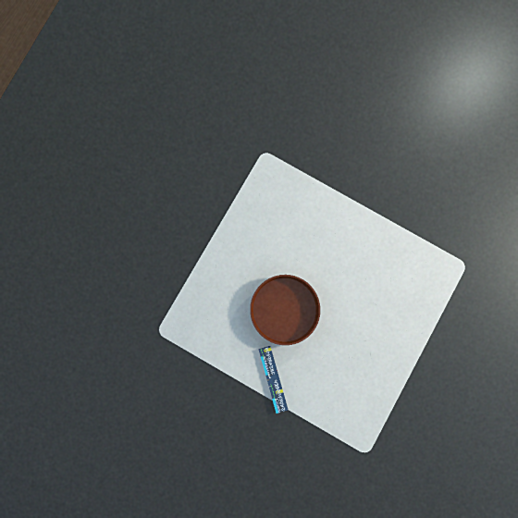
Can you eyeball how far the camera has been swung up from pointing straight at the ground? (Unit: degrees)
about 6°
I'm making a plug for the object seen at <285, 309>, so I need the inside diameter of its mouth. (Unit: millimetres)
about 111 millimeters
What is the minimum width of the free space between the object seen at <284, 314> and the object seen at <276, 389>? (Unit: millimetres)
about 8 millimeters
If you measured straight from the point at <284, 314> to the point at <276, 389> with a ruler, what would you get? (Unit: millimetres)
about 124 millimeters
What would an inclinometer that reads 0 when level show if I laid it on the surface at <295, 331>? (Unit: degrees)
about 0°
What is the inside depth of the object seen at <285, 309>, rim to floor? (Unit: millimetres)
about 19 millimeters
